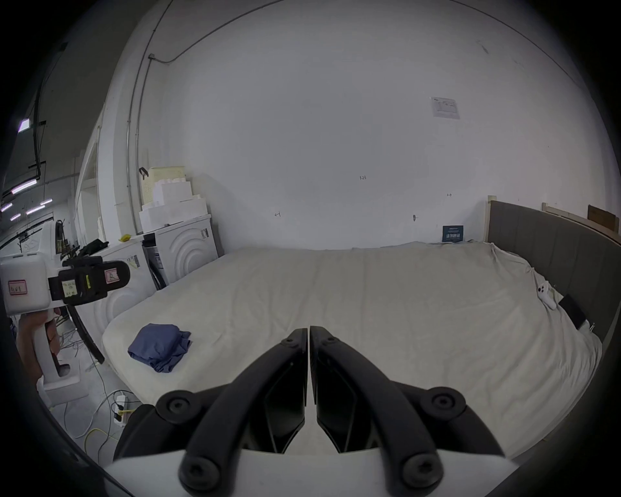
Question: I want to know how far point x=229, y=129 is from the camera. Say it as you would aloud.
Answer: One thousand two hundred fifty-two millimetres.

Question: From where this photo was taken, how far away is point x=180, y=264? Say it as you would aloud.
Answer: One thousand ninety-seven millimetres.

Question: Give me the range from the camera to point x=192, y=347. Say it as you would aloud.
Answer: Four hundred fifty-one millimetres.

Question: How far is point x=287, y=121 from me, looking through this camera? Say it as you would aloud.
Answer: One thousand one hundred thirty millimetres.

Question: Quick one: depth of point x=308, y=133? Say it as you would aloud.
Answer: One thousand one hundred twenty-nine millimetres.

